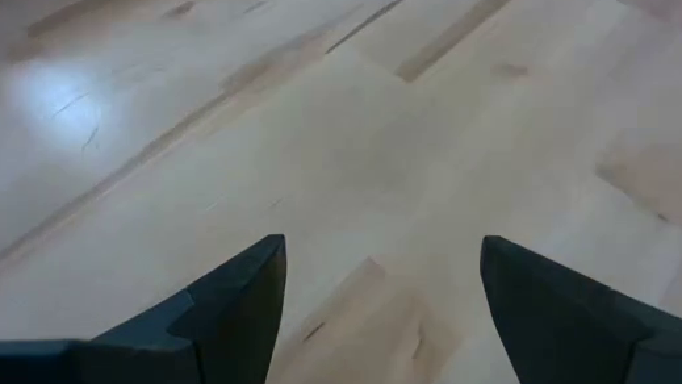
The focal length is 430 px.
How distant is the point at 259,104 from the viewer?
197 mm

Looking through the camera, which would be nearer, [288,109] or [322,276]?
[322,276]

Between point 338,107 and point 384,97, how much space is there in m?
0.02

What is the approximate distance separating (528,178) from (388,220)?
0.06 metres

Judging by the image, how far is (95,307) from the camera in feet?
0.49

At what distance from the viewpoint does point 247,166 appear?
180mm

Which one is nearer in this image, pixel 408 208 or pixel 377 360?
pixel 377 360

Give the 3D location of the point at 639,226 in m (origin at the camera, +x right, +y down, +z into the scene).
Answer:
(0.118, 0.014, 0.166)

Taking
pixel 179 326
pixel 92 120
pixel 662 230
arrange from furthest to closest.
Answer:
pixel 92 120 → pixel 662 230 → pixel 179 326

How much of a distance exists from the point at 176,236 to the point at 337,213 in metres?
0.06

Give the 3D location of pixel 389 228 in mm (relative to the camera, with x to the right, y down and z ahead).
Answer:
(19, 14, 165)

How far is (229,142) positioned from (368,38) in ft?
0.30

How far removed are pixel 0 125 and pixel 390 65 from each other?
183mm

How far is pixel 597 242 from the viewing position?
0.532ft

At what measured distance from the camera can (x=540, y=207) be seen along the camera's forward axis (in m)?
0.17

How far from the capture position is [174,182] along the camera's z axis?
0.18 metres

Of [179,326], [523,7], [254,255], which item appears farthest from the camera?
[523,7]

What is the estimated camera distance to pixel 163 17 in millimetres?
229

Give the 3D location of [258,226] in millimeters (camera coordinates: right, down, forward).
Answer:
(-32, 13, 166)

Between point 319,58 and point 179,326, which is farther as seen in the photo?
point 319,58

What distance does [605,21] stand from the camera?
22.9 cm

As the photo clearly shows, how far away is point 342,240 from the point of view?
6.41 inches
